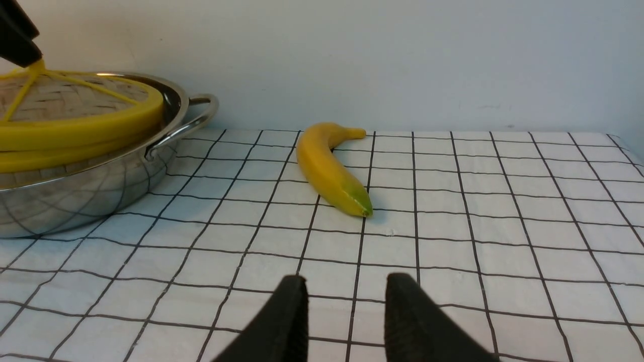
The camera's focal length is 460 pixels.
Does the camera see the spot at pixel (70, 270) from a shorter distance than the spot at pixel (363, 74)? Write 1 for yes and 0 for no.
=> 1
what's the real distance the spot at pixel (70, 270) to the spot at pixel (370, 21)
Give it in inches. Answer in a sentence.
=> The distance separating the spot at pixel (70, 270) and the spot at pixel (370, 21) is roughly 15.5 in.
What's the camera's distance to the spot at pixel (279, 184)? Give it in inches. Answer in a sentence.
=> The spot at pixel (279, 184) is at a depth of 19.3 in.
